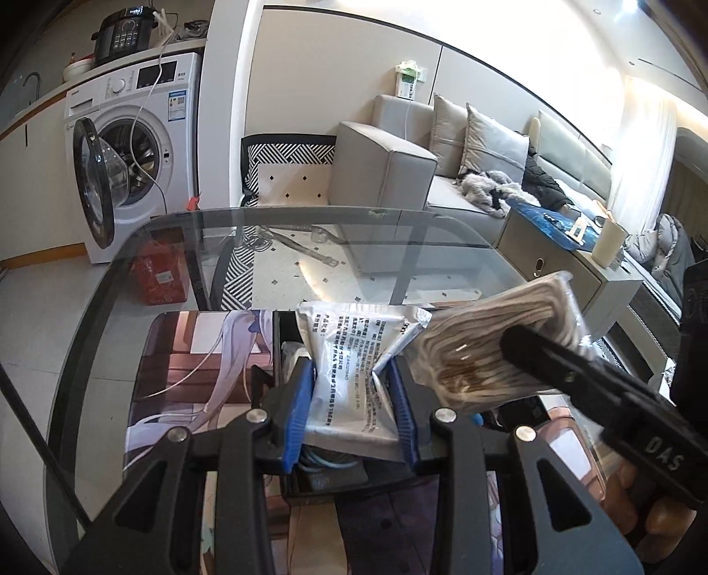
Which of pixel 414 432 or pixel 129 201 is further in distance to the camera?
pixel 129 201

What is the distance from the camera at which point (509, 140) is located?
111.5cm

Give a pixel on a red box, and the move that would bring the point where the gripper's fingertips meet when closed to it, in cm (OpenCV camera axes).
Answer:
(162, 278), offset (-24.3, -5.4, 15.5)

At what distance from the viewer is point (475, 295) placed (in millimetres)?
379

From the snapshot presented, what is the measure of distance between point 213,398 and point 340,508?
131 millimetres

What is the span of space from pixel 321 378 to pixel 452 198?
1109 mm

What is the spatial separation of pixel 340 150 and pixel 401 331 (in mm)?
1389

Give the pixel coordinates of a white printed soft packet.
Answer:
[349,359]

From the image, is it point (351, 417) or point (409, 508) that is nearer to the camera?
point (351, 417)

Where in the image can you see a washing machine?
(132, 147)

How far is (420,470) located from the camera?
0.211 feet

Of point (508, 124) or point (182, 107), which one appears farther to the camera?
point (508, 124)

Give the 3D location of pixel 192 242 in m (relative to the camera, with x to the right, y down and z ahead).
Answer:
(-0.247, -0.079, 0.363)

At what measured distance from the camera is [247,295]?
0.301 metres

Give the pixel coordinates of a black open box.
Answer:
(327, 481)

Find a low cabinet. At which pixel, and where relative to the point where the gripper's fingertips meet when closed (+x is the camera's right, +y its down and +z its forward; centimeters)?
[562, 260], offset (60.8, -13.2, 47.7)

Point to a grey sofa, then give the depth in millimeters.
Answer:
[399,167], 799 millimeters

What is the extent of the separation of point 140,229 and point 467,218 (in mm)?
1061

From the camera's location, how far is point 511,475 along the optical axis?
0.181 ft

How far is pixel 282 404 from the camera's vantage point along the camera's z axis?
0.084 metres

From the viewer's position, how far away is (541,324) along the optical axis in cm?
10.8

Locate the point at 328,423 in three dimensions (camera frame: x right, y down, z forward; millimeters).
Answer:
(-9, 51, 98)

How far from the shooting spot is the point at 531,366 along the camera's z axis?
0.100 metres
